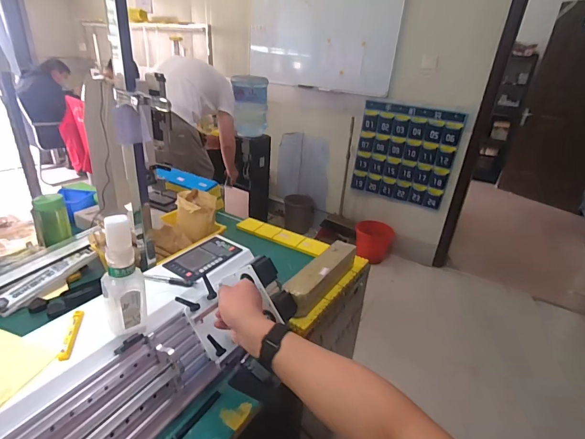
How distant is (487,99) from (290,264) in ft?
4.851

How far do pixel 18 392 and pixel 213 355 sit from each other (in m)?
0.289

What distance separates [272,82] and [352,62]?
0.655 meters

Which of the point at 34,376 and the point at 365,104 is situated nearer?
the point at 34,376

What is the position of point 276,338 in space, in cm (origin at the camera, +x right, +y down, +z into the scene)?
(-2.2, 16.7, 47.0)

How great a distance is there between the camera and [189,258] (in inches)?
30.24

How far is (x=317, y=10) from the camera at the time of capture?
2.153 metres

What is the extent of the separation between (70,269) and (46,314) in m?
0.139

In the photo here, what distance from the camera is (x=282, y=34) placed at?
2372 millimetres

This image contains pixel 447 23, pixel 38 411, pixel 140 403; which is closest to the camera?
pixel 38 411

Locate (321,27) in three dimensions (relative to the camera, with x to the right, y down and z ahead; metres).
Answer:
(0.188, -1.246, 2.179)

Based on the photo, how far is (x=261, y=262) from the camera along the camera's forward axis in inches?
26.12

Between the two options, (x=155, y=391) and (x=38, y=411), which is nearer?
(x=38, y=411)

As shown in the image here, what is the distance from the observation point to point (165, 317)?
24.57 inches

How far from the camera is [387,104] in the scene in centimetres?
210.0

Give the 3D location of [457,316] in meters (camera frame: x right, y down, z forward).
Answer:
(0.999, 0.587, 2.036)

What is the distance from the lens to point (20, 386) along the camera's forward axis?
0.475m

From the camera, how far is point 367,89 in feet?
6.934

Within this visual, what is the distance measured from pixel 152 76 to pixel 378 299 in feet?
6.322

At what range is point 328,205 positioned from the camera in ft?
8.345

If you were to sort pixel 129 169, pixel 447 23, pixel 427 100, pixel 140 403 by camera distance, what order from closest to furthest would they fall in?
pixel 140 403 < pixel 129 169 < pixel 447 23 < pixel 427 100

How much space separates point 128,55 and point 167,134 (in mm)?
512

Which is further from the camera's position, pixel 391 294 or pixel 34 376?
pixel 391 294
